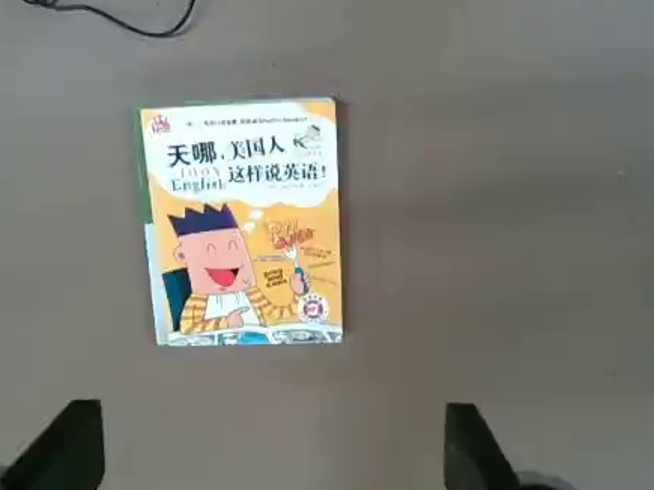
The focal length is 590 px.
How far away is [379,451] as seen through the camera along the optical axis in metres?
0.653

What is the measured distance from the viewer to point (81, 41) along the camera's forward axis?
1.711 feet

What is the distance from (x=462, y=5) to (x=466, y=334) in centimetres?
32.3

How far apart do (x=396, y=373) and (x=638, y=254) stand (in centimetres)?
27.2

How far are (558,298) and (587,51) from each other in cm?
24.2

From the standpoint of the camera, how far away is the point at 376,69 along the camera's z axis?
534mm

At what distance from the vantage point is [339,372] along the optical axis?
2.045ft

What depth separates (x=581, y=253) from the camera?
59.0 cm

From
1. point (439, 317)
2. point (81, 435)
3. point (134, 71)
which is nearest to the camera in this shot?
point (81, 435)

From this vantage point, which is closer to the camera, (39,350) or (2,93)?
(2,93)

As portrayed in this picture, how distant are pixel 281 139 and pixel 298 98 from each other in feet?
0.156

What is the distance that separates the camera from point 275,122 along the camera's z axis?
0.516 m

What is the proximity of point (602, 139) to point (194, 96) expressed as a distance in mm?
388

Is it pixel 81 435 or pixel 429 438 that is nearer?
pixel 81 435

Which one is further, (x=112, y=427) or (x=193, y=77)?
(x=112, y=427)

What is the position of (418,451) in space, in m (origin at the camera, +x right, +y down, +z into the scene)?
(0.100, 0.227, 0.654)

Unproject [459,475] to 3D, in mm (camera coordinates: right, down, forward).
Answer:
(29, 51, 132)

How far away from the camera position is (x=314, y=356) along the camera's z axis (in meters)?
0.617

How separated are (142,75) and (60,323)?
0.891 ft

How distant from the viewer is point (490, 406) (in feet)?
2.095

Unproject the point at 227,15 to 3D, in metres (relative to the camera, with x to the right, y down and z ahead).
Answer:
(-0.090, -0.208, 0.518)

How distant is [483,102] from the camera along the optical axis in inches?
21.44

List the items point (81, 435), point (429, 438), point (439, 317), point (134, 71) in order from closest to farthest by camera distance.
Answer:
point (81, 435)
point (134, 71)
point (439, 317)
point (429, 438)
